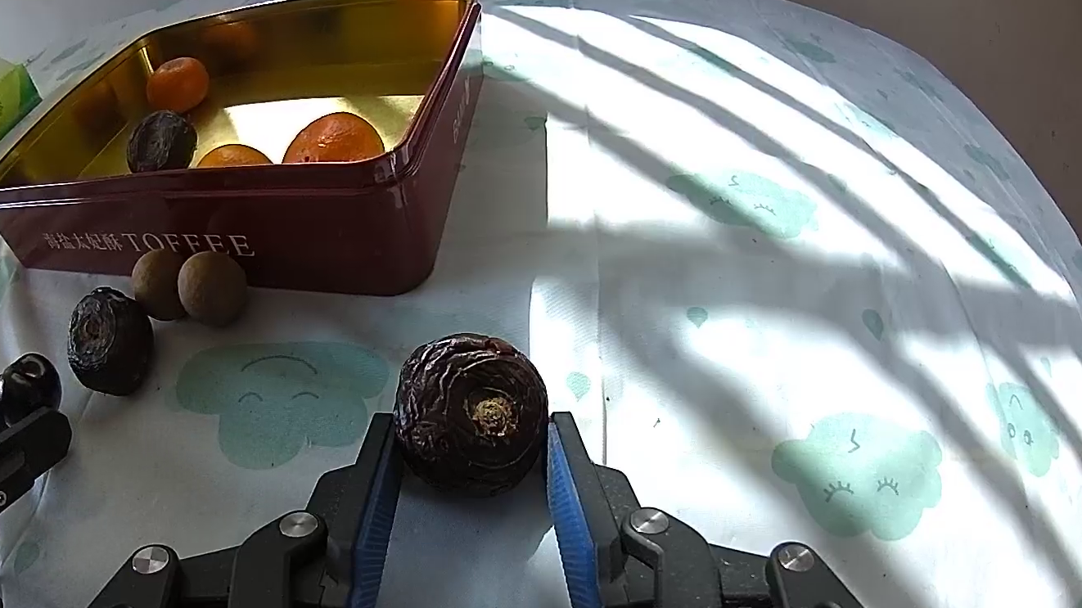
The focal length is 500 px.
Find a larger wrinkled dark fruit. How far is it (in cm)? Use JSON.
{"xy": [471, 399], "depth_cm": 10.8}
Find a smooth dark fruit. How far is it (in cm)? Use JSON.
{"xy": [157, 270], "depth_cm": 14.8}
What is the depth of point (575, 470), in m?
0.093
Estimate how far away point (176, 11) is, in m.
0.449
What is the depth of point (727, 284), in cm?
15.8
